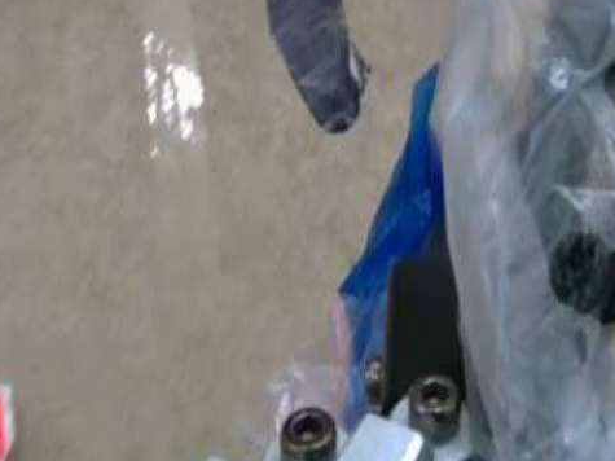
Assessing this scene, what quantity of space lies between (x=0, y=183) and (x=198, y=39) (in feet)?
0.607

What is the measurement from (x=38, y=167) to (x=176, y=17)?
15.9 centimetres

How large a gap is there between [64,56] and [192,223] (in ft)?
0.510

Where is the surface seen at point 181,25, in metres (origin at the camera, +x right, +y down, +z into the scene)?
(-0.110, -0.140, 0.603)

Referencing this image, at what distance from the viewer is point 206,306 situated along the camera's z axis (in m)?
0.522

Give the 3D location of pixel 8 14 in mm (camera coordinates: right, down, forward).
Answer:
(-246, -135, 580)

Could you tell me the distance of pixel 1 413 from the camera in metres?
0.463

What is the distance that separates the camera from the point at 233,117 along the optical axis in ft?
1.893

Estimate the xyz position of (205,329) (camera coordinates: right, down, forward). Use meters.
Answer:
(-0.077, 0.058, 0.516)

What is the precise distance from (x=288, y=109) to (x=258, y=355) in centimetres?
17.3

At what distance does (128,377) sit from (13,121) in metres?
0.184

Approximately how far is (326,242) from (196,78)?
0.524 ft

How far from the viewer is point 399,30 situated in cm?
64.4

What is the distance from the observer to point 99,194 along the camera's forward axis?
0.533m

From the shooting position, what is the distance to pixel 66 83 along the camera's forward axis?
22.21 inches

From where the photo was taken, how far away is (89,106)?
560mm

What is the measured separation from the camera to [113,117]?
1.835 feet

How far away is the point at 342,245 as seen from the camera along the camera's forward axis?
0.561 meters
